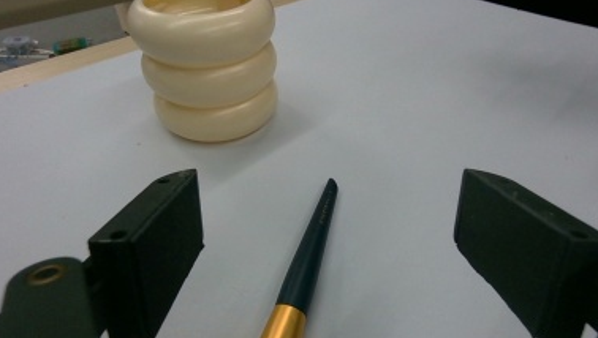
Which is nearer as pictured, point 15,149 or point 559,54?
point 15,149

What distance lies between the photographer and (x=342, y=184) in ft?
0.807

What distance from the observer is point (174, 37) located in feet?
0.699

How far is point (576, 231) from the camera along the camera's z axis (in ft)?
0.219

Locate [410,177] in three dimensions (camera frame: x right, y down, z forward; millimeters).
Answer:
(83, 6, 253)

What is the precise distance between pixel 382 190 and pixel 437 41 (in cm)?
28.4

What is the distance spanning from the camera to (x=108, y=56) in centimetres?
43.4

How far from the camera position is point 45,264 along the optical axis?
6.5 centimetres

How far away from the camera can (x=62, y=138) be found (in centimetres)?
27.6

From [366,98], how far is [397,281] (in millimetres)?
191

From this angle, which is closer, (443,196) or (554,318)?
(554,318)

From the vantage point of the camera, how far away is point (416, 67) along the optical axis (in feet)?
1.251

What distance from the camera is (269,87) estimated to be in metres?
0.276

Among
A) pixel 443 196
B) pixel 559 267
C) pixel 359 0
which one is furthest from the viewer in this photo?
pixel 359 0

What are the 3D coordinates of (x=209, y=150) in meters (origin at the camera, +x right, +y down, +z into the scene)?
(-0.070, -0.014, 0.269)

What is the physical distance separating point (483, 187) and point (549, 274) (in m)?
0.026

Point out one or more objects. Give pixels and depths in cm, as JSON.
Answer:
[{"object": "brush", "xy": [307, 262], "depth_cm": 18.8}]

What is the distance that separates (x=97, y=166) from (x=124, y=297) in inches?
8.59
